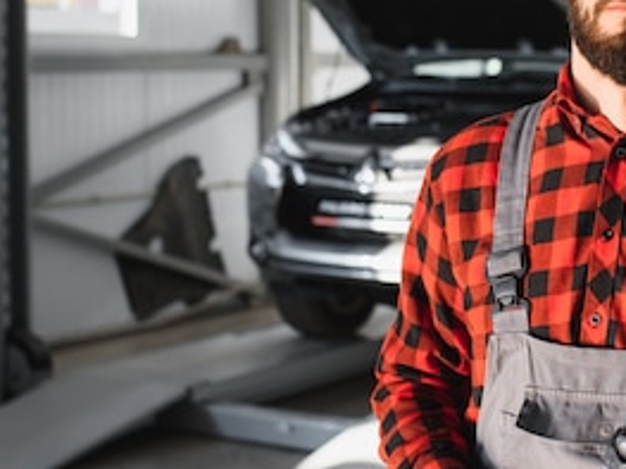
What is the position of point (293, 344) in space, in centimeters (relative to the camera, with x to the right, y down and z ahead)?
(-10, 57, 866)

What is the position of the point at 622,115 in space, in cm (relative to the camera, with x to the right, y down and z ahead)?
(34, -13, 181)

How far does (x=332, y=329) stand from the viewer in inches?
333

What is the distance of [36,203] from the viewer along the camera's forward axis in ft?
29.8

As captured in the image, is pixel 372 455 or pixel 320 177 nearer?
pixel 372 455

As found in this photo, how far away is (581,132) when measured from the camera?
6.02ft

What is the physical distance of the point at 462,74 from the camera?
25.2 feet

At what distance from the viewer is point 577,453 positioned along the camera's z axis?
5.63 ft

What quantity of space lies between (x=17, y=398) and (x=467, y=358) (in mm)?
5252

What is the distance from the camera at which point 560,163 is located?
6.01 ft

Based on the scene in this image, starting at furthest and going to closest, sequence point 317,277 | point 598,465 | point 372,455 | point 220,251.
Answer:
point 220,251 → point 317,277 → point 372,455 → point 598,465

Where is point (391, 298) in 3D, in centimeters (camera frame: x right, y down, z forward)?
(33, 27, 702)

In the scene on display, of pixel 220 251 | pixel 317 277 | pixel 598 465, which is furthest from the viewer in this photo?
pixel 220 251

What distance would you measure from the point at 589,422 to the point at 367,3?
6116mm

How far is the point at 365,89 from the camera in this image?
798 cm

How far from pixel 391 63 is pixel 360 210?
1.09 metres

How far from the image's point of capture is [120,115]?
31.8ft

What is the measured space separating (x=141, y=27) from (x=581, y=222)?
826cm

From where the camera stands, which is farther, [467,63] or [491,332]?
[467,63]

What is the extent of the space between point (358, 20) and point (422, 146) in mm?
1070

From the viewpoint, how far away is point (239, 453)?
6666 millimetres

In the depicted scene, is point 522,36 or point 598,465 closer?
point 598,465

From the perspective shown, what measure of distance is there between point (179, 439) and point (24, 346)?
938 mm
